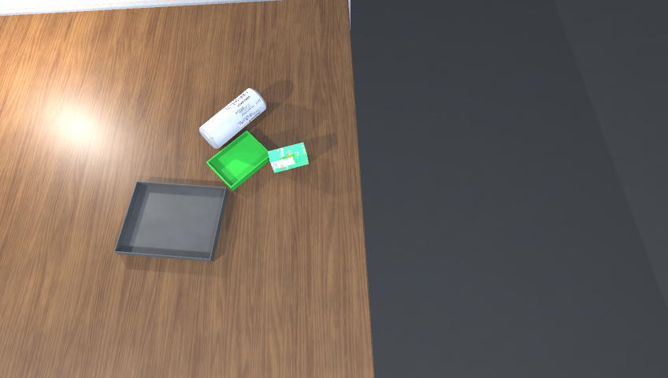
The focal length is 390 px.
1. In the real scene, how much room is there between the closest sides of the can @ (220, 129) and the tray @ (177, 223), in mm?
80
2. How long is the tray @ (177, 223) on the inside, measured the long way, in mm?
171
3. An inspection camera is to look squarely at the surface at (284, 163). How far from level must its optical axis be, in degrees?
1
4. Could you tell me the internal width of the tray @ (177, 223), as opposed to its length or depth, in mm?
135
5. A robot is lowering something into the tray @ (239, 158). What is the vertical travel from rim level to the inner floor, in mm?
12
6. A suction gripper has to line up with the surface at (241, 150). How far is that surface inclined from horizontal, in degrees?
0
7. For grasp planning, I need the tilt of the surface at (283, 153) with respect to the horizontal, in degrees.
1
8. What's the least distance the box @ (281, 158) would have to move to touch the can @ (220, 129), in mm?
90
